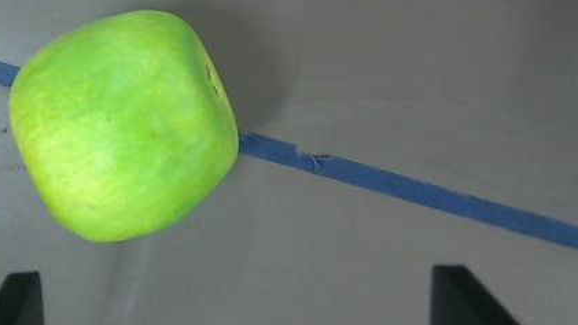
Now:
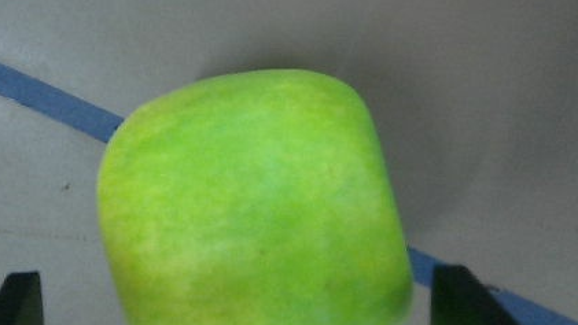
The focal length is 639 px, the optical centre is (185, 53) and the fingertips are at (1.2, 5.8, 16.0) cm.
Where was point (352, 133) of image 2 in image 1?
[165, 40]
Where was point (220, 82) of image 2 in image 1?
[86, 25]
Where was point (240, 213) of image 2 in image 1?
[92, 98]
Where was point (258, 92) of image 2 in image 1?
[105, 24]
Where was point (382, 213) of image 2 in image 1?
[187, 86]
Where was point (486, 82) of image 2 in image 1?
[294, 7]
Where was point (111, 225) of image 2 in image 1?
[16, 124]
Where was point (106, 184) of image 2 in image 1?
[12, 100]
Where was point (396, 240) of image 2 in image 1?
[199, 103]
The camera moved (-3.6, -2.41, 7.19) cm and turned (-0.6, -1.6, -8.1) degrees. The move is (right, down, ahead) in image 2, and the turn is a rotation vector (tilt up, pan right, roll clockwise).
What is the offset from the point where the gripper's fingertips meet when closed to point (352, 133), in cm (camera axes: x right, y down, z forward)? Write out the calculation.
In image 1: (165, 40)
Lens distortion: small
Corrected for the turn = (165, 40) rotated by (0.6, 1.6, 8.1) degrees = (185, 32)
Shift in x = 185 - 352 = -167 px
Pixels from centre = 185 - 185 = 0 px
Depth = (focal length * move right - pixels from centre * move ahead) / shift = (639 * (-3.6) - 0 * 7.19) / (-167) = (-2300.4 - 0) / (-167) = -2300.4 / (-167) = 13.8 cm
Right of the camera = (x - centre x) * depth / focal length = (352 - 185) * 13.8 / 639 = 3.6 cm
Down from the camera = (y - centre y) * depth / focal length = (133 - 53) * 13.8 / 639 = 1.7 cm
Offset = (right, down, depth) - fingertips = (3.6, 1.7, 13.8) - (1.2, 5.8, 16.0) = (2.4, -4.1, -2.2) cm
Is that point where the fingertips would close? no
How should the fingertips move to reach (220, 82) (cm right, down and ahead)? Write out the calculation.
In image 1: (86, 25)
Lens distortion: small
Corrected for the turn = (86, 25) rotated by (0.6, 1.6, 8.1) degrees = (109, 6)
Shift in x = 109 - 220 = -111 px
Pixels from centre = 109 - 185 = -76 px
Depth = (focal length * move right - pixels from centre * move ahead) / shift = (639 * (-3.6) - (-76) * 7.19) / (-111) = (-2300.4 - (-546.44)) / (-111) = -1753.96 / (-111) = 15.8 cm
Right of the camera = (x - centre x) * depth / focal length = (220 - 185) * 15.8 / 639 = 0.9 cm
Down from the camera = (y - centre y) * depth / focal length = (82 - 53) * 15.8 / 639 = 0.7 cm
Offset = (right, down, depth) - fingertips = (0.9, 0.7, 15.8) - (1.2, 5.8, 16.0) = (-0.3, -5.1, -0.2) cm
Is that point where the fingertips would close? no
